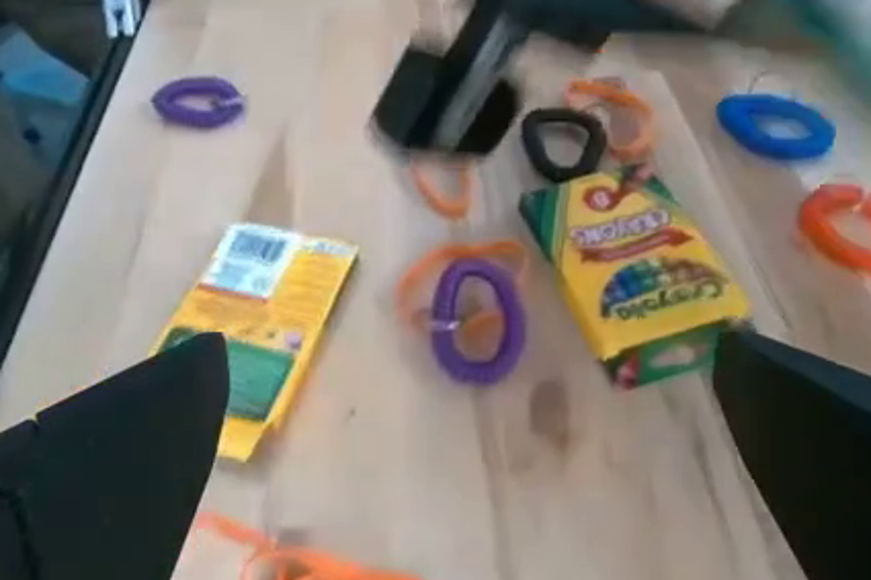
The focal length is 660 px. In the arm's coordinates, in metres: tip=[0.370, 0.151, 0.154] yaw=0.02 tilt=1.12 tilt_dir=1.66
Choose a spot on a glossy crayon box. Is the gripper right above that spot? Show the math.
Glossy crayon box: pixel (652, 296)
Where the gripper would land: below the image
Offset right in the image ≈ 0.069 m
Offset up in the image ≈ 0.122 m
Image right, in the arm's axes = (cos(yaw), sin(yaw)) = (cos(0.02), sin(0.02)) = (1.000, 0.020)
Image up, in the arm's axes = (-sin(yaw), cos(yaw)) = (-0.020, 1.000)
Move = offset right × image right + offset up × image up = 0.069 × (1.000, 0.020) + 0.122 × (-0.020, 1.000) = (0.067, 0.123) m
Target = tip + move = (0.370, 0.151) + (0.067, 0.123) = (0.437, 0.274) m
Length of the move = √(0.067² + 0.123²) = 0.140 m
Lined up (within 0.02 m)? 0.140 ≥ 0.02, so no
